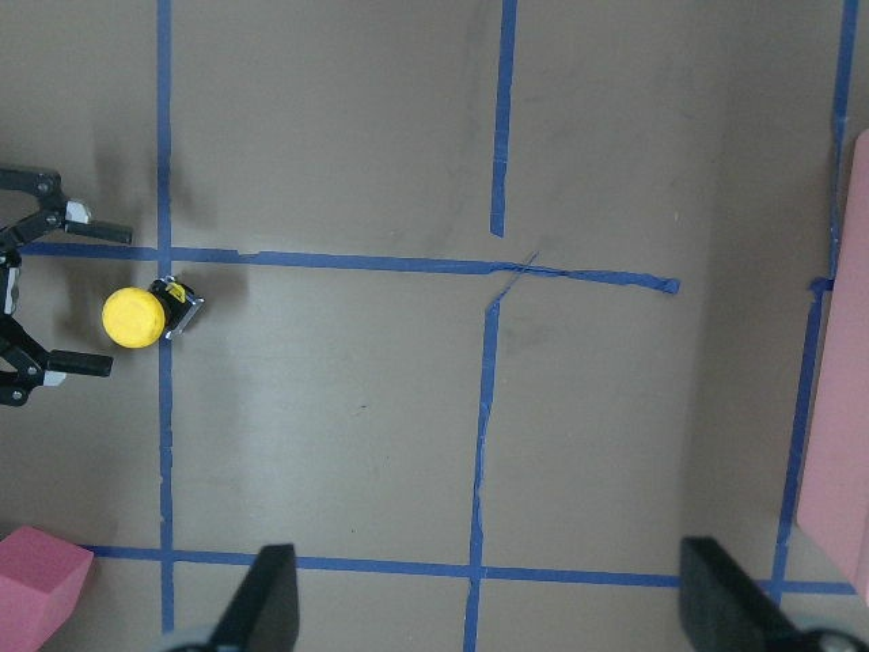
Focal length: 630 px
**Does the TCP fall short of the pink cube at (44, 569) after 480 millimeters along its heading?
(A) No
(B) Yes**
A

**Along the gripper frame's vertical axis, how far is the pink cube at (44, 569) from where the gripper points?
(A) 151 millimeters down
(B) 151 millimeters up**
A

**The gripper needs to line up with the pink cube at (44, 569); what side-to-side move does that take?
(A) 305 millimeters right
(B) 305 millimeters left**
B

